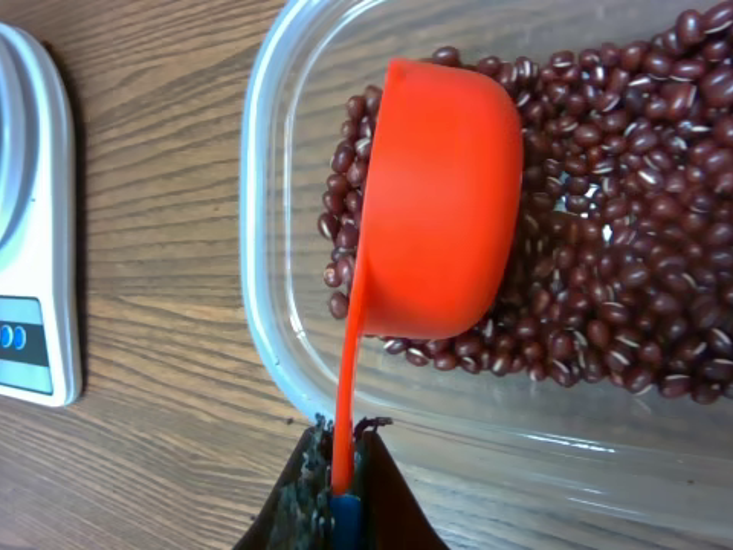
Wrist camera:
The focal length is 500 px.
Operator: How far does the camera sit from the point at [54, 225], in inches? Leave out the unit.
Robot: 10.1
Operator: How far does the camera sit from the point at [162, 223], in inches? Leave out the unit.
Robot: 9.7
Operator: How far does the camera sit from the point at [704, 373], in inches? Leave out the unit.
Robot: 4.5
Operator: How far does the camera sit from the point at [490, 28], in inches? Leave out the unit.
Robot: 6.7
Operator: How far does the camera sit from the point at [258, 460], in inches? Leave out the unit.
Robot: 8.6
